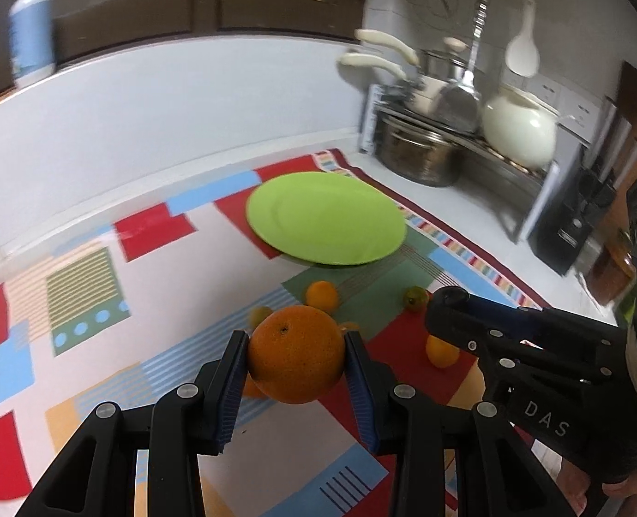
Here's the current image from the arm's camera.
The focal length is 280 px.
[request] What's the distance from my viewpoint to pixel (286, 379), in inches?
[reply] It's roughly 3.7 inches from the lens.
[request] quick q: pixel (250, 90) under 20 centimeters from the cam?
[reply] no
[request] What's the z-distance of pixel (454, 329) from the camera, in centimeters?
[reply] Roughly 13.7 centimeters.
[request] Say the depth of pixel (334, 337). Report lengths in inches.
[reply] Maybe 4.2 inches.
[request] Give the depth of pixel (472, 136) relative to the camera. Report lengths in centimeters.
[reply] Looks like 44.8 centimeters.
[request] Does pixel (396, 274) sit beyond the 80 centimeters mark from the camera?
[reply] no
